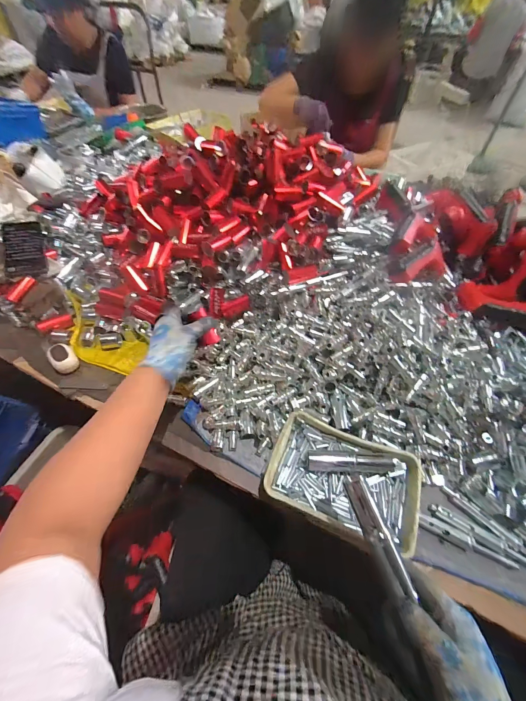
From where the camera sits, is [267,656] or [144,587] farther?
[144,587]

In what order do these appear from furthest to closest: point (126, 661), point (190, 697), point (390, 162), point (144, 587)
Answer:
point (390, 162) → point (144, 587) → point (126, 661) → point (190, 697)

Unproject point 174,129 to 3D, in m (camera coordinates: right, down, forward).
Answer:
(-0.356, -0.893, 1.144)

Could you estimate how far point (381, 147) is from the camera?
1188 millimetres

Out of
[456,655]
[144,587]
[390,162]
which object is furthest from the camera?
[390,162]

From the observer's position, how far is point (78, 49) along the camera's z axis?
4.623ft

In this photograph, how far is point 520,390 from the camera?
18.37 inches

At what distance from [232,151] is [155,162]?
0.187 meters

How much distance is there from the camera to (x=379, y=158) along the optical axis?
47.73 inches

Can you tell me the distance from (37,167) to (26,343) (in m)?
0.579

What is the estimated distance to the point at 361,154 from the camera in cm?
122.8

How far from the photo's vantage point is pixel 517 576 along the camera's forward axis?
370 mm

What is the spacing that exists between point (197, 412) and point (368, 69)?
1.388m

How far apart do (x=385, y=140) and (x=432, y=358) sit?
116.4 centimetres

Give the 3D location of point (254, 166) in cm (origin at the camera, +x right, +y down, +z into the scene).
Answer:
(-1.9, -43.4, 66.9)

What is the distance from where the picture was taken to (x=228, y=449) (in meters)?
0.458

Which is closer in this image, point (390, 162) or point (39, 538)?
point (39, 538)

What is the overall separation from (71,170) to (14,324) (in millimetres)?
659

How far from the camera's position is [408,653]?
274mm

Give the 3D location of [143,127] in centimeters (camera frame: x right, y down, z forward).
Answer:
(-47.5, -88.2, 112.2)

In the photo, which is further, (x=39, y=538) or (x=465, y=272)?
(x=465, y=272)

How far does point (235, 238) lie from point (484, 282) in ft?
1.799

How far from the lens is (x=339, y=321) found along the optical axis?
1.628ft
